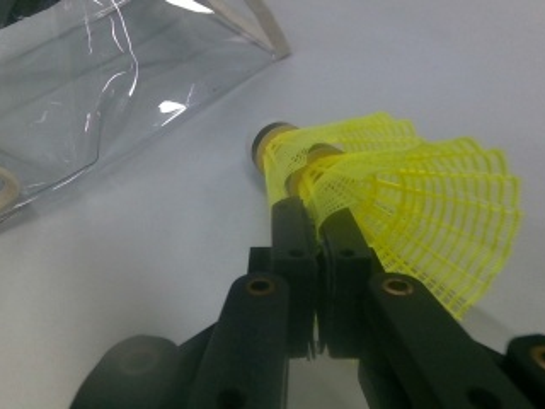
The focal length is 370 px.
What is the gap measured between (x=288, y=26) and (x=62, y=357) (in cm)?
24.0

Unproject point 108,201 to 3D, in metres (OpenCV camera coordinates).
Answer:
(-0.087, -0.001, 0.197)

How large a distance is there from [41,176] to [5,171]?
30mm

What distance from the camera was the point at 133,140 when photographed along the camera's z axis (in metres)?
0.222

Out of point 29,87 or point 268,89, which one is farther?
point 29,87

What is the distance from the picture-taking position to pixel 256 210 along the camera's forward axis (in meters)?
0.173

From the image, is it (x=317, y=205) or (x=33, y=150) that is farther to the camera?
(x=33, y=150)

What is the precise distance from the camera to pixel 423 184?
0.133 m

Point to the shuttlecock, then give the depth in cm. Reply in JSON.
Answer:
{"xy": [390, 200], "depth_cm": 14.1}

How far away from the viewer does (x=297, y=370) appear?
0.129 meters

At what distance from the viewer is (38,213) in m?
0.203

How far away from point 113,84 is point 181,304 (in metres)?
0.186

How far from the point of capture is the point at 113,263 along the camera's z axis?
0.565ft

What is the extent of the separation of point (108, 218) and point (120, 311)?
5.4 centimetres

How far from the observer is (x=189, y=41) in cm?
27.7

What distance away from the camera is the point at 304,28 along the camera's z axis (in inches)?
10.09

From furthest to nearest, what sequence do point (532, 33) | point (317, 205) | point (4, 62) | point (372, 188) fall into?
point (4, 62) > point (532, 33) > point (372, 188) > point (317, 205)

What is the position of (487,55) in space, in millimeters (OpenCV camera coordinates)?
(119, -82, 201)
